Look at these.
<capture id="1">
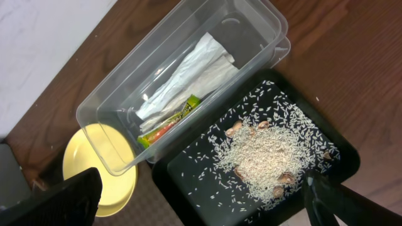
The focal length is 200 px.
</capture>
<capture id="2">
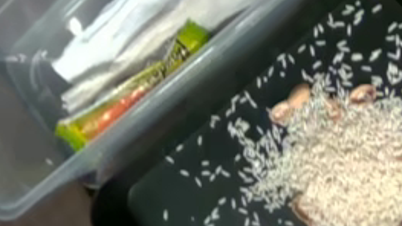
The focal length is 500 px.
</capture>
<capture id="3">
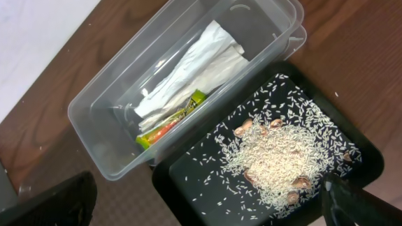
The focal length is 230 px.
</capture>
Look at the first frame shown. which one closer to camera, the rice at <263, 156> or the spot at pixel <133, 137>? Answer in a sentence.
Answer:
Of the rice at <263, 156> and the spot at pixel <133, 137>, the camera is closer to the rice at <263, 156>.
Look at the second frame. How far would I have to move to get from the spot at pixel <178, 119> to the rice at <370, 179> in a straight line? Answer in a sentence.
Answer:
Measured point to point, the spot at pixel <178, 119> and the rice at <370, 179> are 14.1 centimeters apart.
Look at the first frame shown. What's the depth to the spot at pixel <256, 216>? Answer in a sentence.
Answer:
Relative to the camera, the spot at pixel <256, 216> sits at a depth of 33.2 centimeters.
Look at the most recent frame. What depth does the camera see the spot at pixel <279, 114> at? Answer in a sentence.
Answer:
The spot at pixel <279, 114> lies at roughly 33.0 centimeters from the camera.
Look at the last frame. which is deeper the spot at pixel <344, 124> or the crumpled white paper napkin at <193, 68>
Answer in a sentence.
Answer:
Looking at the spot at pixel <344, 124> and the crumpled white paper napkin at <193, 68>, the one further back is the crumpled white paper napkin at <193, 68>.
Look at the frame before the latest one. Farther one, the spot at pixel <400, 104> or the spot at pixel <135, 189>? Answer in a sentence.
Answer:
Between the spot at pixel <400, 104> and the spot at pixel <135, 189>, the one lying at greater depth is the spot at pixel <135, 189>.
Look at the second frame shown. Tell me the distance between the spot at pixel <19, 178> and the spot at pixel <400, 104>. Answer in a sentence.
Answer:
Going straight from the spot at pixel <19, 178> to the spot at pixel <400, 104> covers 25.5 centimeters.
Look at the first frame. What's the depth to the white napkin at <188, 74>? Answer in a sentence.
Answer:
The camera is separated from the white napkin at <188, 74> by 36.0 centimeters.
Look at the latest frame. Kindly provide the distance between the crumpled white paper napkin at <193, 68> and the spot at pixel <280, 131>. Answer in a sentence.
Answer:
Taking depth into account, the crumpled white paper napkin at <193, 68> and the spot at pixel <280, 131> are 16.3 centimeters apart.
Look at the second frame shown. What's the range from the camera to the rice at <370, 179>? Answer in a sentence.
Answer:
Relative to the camera, the rice at <370, 179> sits at a depth of 33.3 centimeters.
